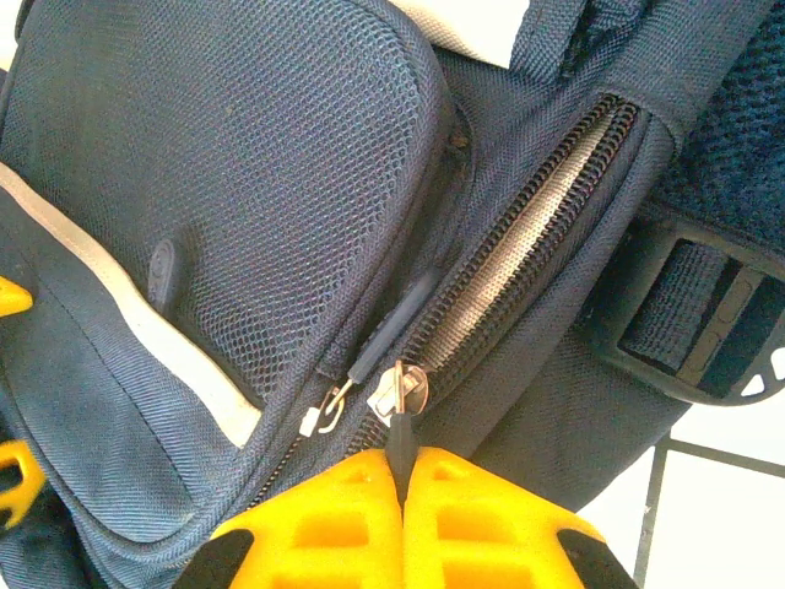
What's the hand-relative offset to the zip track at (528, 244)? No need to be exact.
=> right by 2 centimetres, then up by 4 centimetres, then forward by 2 centimetres
